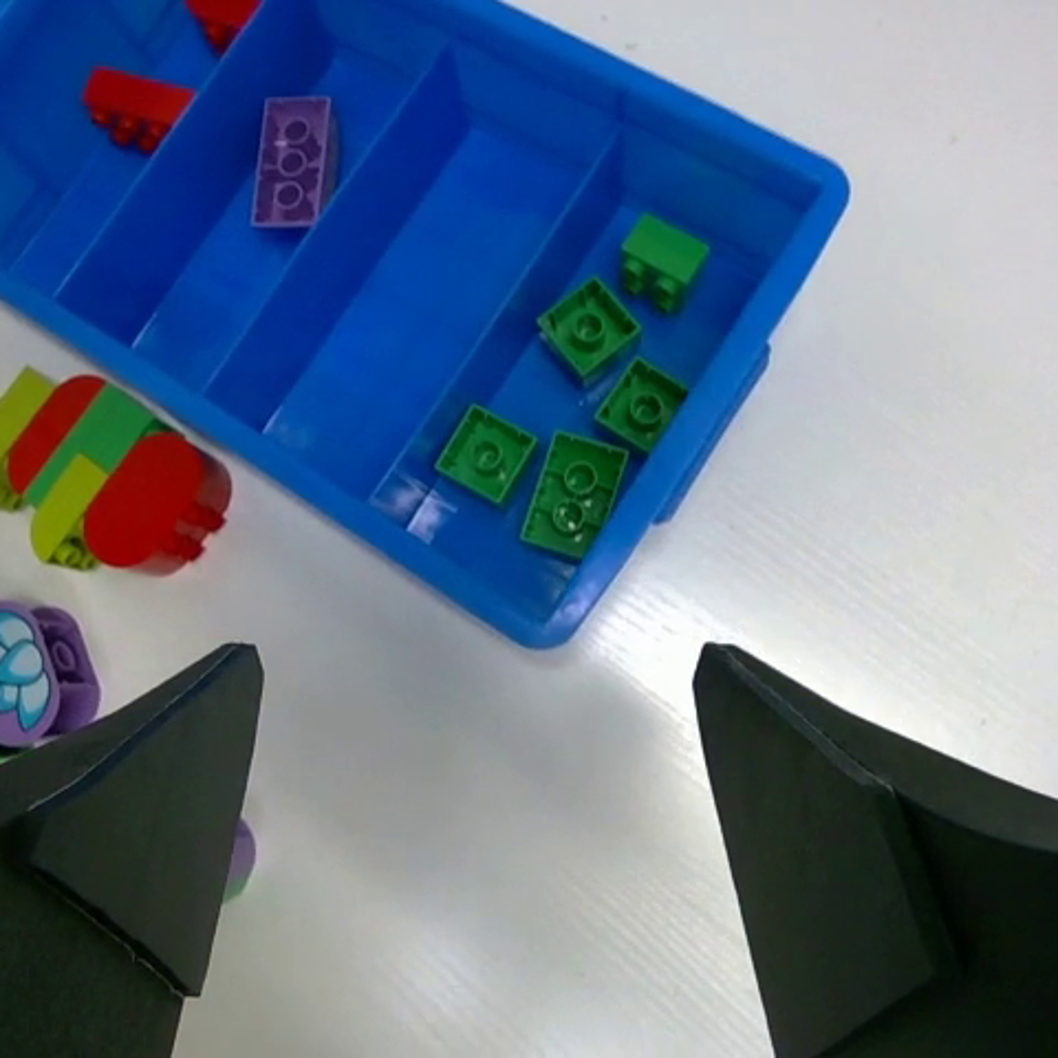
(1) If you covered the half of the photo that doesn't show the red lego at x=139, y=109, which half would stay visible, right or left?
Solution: Left
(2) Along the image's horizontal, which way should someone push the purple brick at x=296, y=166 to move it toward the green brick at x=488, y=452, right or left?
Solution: Right
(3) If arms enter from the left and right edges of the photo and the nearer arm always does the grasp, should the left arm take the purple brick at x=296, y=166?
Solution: Yes
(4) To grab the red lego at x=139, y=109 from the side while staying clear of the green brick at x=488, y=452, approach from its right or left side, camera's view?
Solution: Left
